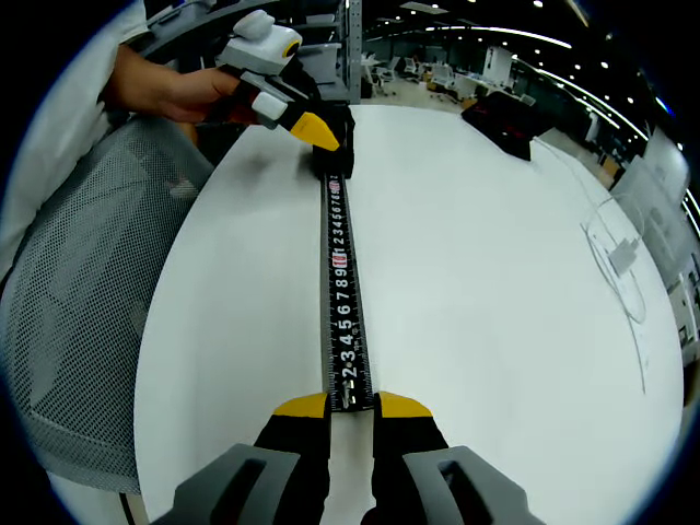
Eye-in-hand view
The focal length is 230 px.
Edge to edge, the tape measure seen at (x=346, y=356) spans 2.5 centimeters.
